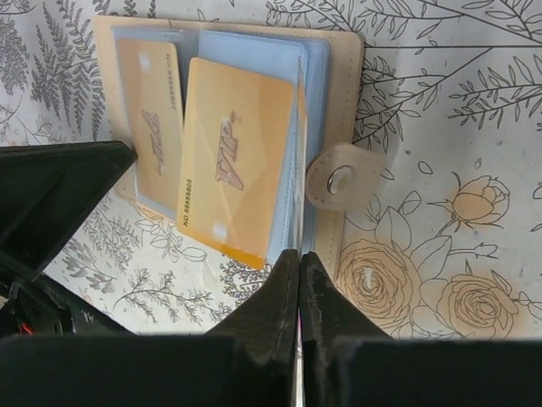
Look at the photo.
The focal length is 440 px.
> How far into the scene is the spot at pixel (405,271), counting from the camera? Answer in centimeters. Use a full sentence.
The spot at pixel (405,271) appears at a camera distance of 16.9 centimeters.
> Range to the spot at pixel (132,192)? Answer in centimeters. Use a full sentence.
Relative to the camera, the spot at pixel (132,192) sits at a depth of 27.3 centimeters.
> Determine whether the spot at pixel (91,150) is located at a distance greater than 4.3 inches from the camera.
yes
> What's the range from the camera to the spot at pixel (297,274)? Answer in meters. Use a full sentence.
The spot at pixel (297,274) has a depth from the camera of 0.119 meters.
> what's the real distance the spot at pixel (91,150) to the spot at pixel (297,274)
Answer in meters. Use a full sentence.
The real-world distance between the spot at pixel (91,150) and the spot at pixel (297,274) is approximately 0.165 meters.
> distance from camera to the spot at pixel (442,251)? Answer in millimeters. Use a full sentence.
Measured from the camera, the spot at pixel (442,251) is 157 millimeters away.
